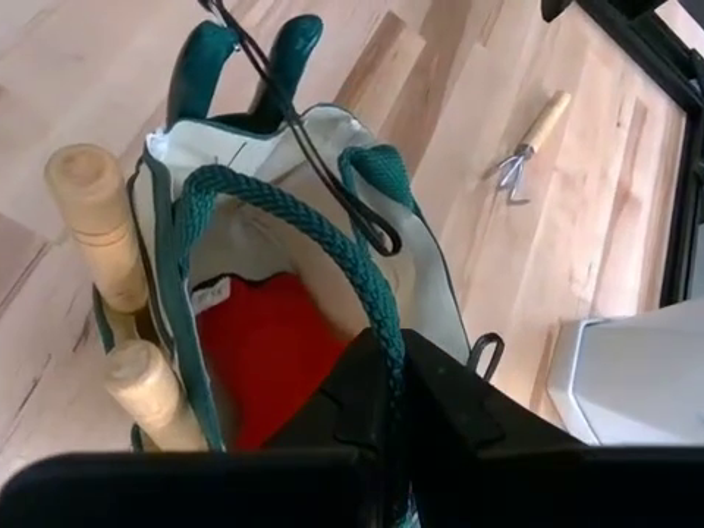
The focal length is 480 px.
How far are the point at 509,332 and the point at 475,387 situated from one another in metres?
0.35

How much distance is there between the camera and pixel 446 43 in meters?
0.45

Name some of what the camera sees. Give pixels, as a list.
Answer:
- red glove (261, 360)

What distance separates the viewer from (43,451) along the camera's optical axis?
24.0 cm

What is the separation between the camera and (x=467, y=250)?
1.312ft

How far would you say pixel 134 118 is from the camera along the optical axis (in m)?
0.30

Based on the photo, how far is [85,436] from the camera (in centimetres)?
25.0

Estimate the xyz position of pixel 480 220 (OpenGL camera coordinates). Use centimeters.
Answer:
(11.2, 3.8, -41.4)

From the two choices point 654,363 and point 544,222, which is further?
point 544,222

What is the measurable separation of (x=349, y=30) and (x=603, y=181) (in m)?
0.31

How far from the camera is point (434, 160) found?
1.332 ft

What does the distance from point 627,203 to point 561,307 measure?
174mm

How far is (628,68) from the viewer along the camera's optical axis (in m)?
0.58

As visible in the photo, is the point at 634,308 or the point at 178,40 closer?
the point at 178,40

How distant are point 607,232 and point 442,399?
49.4 centimetres

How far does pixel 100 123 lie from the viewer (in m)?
0.29

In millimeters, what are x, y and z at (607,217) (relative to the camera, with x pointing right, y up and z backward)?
(269, 49, -497)

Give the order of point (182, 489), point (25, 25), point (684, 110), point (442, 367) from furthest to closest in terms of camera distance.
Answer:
point (684, 110) → point (25, 25) → point (442, 367) → point (182, 489)
